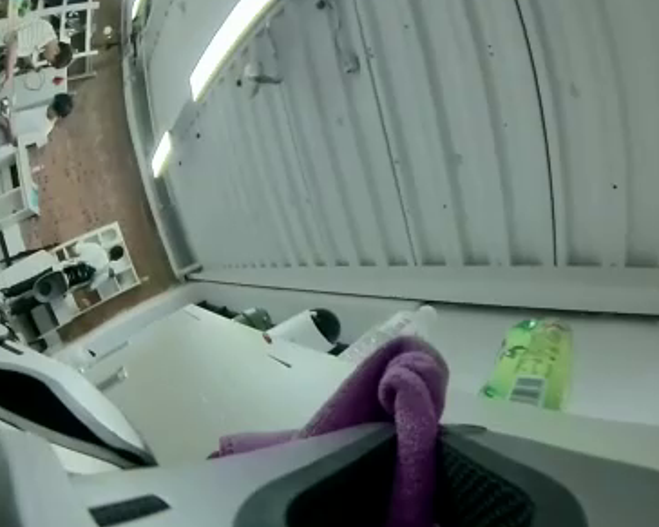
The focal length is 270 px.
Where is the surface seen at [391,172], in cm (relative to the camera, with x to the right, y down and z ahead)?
(30.1, -46.9, 135.4)

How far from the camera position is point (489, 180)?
0.992m

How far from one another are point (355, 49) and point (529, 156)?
40.35 inches

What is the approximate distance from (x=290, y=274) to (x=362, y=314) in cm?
94.4

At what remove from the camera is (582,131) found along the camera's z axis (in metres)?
0.658

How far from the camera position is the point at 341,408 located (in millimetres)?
113

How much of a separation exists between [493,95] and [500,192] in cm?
40.6

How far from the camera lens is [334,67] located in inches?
54.29

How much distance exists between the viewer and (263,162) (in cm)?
215.0

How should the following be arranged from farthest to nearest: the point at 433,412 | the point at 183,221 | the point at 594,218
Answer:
the point at 183,221
the point at 594,218
the point at 433,412

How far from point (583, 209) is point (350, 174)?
120.7cm

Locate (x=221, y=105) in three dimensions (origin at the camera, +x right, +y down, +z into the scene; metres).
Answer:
(-1.009, -1.369, 2.338)

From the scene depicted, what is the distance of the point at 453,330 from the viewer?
958mm

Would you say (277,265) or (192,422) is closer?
(192,422)

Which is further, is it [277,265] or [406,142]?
[277,265]

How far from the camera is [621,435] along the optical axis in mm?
67

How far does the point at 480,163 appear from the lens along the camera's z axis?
100.0cm

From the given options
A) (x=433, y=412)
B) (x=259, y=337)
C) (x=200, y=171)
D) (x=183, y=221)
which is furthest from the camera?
(x=183, y=221)

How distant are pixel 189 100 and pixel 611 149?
10.476 feet

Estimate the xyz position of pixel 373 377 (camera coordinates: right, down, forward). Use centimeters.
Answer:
(1.8, 5.0, 11.4)

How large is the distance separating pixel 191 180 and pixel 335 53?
8.800 feet

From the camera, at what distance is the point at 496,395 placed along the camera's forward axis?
0.552ft

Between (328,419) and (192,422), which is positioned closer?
(328,419)
